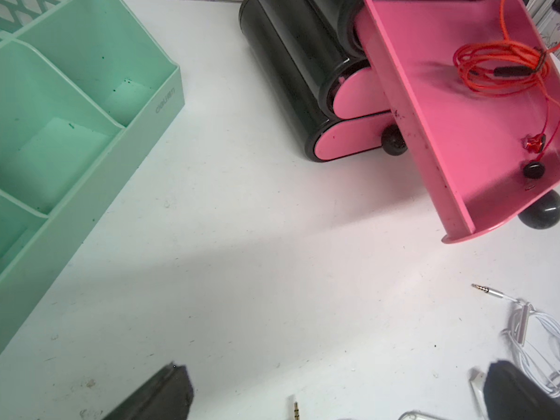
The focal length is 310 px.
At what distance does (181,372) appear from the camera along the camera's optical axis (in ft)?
0.333

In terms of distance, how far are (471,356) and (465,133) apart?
0.179 metres

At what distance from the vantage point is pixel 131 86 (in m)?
0.341

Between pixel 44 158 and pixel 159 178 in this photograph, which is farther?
pixel 159 178

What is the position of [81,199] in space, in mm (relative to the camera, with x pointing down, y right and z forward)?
(-7, -132, 245)

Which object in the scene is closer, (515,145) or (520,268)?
(515,145)

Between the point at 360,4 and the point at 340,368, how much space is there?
240 mm

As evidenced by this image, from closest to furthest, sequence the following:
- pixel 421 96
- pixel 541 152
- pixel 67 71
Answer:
pixel 421 96 → pixel 541 152 → pixel 67 71

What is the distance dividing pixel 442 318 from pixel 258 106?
0.908 ft

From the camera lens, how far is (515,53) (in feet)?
0.708

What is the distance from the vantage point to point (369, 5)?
0.185 metres

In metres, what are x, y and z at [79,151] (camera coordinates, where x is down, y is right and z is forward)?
(-0.042, -0.148, 0.272)

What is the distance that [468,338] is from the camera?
0.841 feet

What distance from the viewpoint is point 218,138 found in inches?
12.94

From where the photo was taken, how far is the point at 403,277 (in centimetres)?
27.8

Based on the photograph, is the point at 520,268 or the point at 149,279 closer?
the point at 149,279

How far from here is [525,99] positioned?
24.2 centimetres

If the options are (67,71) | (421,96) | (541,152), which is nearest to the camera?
(421,96)

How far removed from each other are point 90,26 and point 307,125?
0.187 meters

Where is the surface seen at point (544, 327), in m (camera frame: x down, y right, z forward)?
(0.109, 0.259, 0.268)

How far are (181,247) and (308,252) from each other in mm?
103

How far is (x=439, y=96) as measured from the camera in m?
0.215

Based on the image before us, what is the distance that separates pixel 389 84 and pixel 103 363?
0.249m
